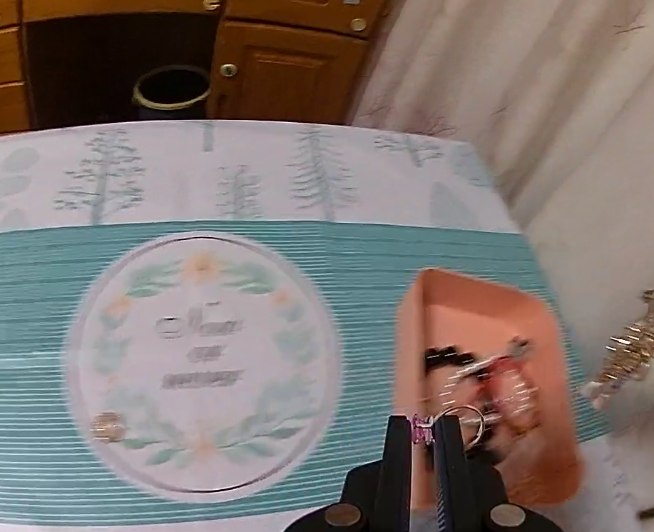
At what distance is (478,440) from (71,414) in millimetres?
292

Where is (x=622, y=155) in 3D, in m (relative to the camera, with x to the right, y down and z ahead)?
(0.255, -0.108, 0.318)

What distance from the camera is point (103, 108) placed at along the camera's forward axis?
1.28 metres

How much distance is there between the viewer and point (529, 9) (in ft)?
1.55

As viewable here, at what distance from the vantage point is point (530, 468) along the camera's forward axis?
28.4cm

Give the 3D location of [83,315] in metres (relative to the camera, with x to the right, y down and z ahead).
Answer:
(-0.185, 0.030, 0.293)

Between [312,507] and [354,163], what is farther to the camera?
[354,163]

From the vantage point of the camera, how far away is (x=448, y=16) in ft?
1.88

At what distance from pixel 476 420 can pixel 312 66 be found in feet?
2.94

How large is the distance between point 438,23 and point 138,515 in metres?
0.71

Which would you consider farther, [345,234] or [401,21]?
[401,21]

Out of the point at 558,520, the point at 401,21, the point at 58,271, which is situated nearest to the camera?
the point at 558,520

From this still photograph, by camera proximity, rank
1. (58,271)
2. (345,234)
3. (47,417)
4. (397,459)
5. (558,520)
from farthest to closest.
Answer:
1. (345,234)
2. (58,271)
3. (558,520)
4. (47,417)
5. (397,459)

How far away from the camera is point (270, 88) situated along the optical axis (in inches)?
39.37

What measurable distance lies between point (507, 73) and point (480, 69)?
0.07 meters

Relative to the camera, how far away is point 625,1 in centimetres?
32.7

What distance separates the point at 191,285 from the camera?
0.33 meters

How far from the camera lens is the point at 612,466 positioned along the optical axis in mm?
304

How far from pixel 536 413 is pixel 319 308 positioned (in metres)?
0.20

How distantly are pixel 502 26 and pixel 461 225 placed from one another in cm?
33.8

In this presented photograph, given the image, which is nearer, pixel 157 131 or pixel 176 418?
pixel 176 418

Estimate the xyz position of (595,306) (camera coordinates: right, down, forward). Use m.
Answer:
(0.255, 0.034, 0.363)

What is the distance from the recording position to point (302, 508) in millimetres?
250
